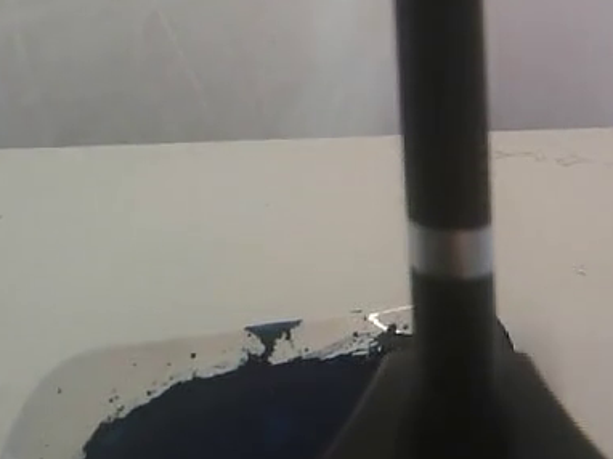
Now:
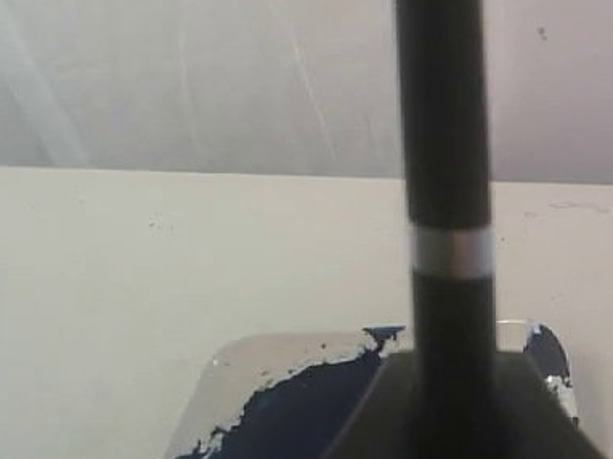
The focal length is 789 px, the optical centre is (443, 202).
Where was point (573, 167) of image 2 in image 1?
[499, 114]
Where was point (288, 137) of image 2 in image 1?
[151, 99]
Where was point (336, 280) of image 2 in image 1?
[211, 267]
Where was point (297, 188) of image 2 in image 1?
[163, 159]
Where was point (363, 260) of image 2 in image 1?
[246, 241]
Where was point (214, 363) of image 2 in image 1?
[45, 390]
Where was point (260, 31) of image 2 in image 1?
out of view
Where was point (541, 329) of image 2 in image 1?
hidden
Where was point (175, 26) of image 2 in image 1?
out of view
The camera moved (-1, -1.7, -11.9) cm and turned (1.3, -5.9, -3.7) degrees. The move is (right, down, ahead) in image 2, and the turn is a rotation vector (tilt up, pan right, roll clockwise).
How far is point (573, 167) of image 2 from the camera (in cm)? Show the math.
Same point in image 1: (499, 114)
Lens distortion: small
Without the rotation = (499, 114) rotated by (-1.3, 5.9, 3.7) degrees = (586, 138)
Shift in y = 138 - 167 = -29 px
Pixels from centre = 138 - 202 = -64 px
Depth = (focal length × move down - pixels from centre × move ahead) / shift = (789 × (-1.7) - (-64) × (-11.9)) / (-29) = (-1341.3 - 761.6) / (-29) = -2102.9 / (-29) = 72.5 cm
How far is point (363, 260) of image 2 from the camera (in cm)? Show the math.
Same point in image 1: (246, 241)
Lens distortion: small
Without the rotation = (246, 241) rotated by (-1.3, 5.9, 3.7) degrees = (328, 248)
Shift in x = 328 - 363 = -35 px
Pixels from centre = 328 - 443 = -115 px
Depth = (focal length × move right - pixels from centre × move ahead) / shift = (789 × (-1) - (-115) × (-11.9)) / (-35) = (-789 - 1368.5) / (-35) = -2157.5 / (-35) = 61.6 cm
